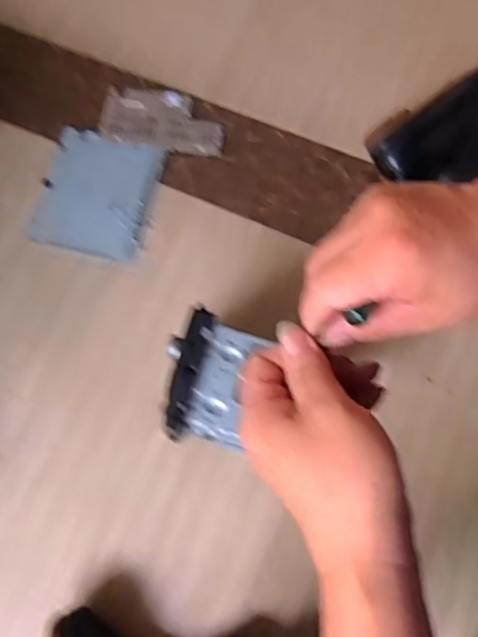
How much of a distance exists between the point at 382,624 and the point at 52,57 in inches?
35.58

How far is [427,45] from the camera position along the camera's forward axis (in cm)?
188.6

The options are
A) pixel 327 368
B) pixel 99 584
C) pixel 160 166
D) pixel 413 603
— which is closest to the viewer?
pixel 413 603

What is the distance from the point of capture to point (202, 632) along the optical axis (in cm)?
70.4

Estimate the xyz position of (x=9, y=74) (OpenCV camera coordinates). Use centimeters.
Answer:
(-36.7, -39.0, 91.0)

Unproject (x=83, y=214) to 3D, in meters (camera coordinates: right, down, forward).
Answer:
(-0.219, -0.148, 0.825)

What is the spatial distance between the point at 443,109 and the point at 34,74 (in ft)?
2.046

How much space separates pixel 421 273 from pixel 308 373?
0.077m

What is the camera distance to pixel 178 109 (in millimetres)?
846

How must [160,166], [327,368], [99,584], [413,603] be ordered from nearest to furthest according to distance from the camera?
1. [413,603]
2. [327,368]
3. [99,584]
4. [160,166]

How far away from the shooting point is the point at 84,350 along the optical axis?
81.4cm

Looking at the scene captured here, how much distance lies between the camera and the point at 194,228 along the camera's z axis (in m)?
0.814

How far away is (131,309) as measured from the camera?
32.18 inches

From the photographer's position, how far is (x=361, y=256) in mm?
276

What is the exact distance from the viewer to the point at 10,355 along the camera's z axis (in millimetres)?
801

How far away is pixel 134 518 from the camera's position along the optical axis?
75.6cm

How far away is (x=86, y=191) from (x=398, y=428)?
538 mm

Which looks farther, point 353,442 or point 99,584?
point 99,584

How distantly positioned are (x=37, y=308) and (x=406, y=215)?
0.650 m

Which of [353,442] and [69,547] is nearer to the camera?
[353,442]

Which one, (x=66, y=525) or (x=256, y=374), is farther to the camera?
(x=66, y=525)

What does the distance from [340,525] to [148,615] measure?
0.520 meters

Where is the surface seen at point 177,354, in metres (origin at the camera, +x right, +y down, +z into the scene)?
(-0.060, 0.034, 0.584)
